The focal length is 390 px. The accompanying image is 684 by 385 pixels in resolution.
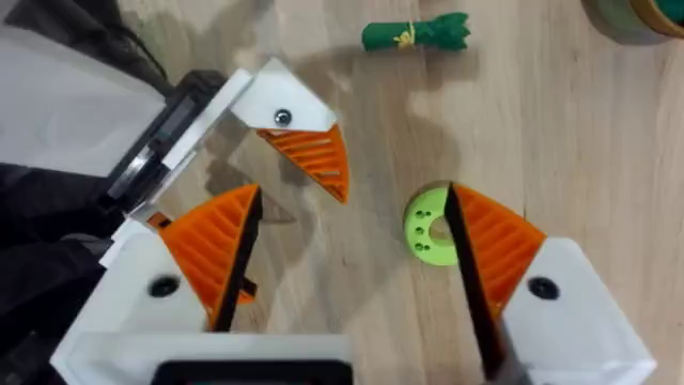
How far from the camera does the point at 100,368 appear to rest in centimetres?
9.7

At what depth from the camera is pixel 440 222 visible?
436 millimetres

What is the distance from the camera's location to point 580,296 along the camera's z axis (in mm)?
113

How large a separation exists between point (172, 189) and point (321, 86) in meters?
0.204

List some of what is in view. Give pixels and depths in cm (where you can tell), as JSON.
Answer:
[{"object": "bucket", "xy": [641, 13]}, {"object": "green vegetable", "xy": [417, 32], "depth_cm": 36.6}]

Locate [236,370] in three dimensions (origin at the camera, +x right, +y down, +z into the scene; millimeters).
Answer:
(-25, 42, 89)

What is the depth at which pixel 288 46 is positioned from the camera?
1.281 feet

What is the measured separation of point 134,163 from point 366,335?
0.367 metres

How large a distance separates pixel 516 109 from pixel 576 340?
0.346m

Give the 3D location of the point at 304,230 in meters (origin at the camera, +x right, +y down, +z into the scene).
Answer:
(-0.049, 0.050, 0.452)

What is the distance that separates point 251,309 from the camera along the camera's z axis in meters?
0.487

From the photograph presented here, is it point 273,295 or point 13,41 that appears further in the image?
point 273,295

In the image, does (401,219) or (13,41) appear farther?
(401,219)

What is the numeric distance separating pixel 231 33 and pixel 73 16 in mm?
188

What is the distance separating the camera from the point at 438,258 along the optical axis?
1.429ft

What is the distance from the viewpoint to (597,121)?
406mm

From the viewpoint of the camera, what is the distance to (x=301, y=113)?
23.5 centimetres

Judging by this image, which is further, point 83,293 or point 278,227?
point 83,293
